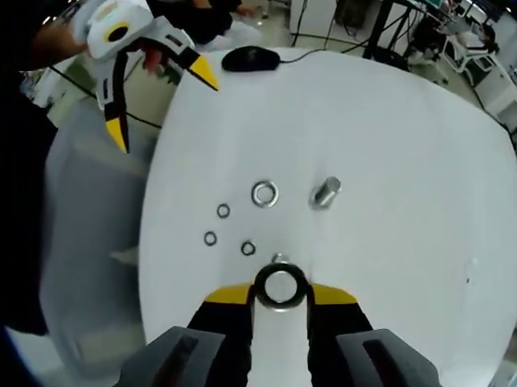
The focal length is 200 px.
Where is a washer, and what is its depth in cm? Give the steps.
Position in the image: (263, 184)
Edge pixels: (252, 194), (278, 194)
Size in the image = 278 - 252 = 26 px
Physical size ≈ 3.5 cm
Depth = focal length * physical size / size in the image = 200 * 3.5 / 26 = 26.9 cm
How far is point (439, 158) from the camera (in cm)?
26.5
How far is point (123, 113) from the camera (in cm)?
17.5
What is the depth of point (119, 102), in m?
0.164
